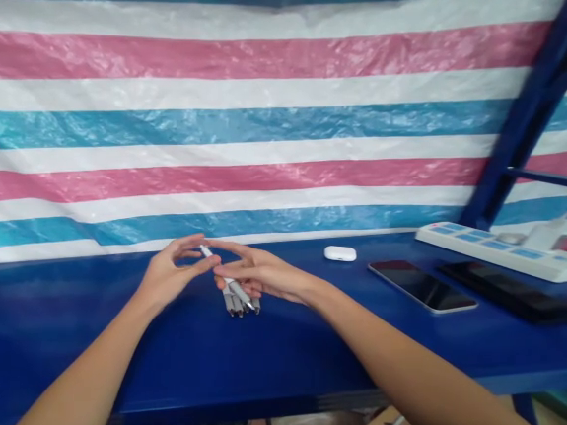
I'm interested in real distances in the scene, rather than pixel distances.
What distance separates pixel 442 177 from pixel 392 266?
30.3 centimetres

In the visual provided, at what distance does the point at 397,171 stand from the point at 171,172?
0.458m

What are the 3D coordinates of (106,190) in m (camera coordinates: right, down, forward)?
(-0.331, -0.060, 0.533)

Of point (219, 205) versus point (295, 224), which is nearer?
point (219, 205)

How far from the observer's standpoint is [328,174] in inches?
27.98

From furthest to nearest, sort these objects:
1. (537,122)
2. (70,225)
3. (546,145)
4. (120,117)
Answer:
1. (546,145)
2. (537,122)
3. (70,225)
4. (120,117)

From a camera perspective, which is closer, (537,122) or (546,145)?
(537,122)

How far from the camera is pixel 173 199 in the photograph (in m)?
0.593

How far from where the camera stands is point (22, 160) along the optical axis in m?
0.442

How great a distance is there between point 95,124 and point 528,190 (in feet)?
2.932

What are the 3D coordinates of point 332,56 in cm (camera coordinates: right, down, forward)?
(7.2, -34.5, 60.5)

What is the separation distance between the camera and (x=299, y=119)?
2.068 ft

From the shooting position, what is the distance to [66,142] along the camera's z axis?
18.93 inches

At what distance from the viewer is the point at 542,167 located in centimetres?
78.0

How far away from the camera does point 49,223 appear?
539 millimetres

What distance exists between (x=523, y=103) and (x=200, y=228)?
2.043ft

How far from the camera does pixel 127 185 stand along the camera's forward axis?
55.4 centimetres

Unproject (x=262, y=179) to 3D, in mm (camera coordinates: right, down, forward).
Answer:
(-45, -86, 638)

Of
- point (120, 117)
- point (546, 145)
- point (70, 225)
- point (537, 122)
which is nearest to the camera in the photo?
point (120, 117)

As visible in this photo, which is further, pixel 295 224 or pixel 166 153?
pixel 295 224

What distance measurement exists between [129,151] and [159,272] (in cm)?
31.0

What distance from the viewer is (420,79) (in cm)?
63.8

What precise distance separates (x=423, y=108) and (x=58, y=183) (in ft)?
2.229
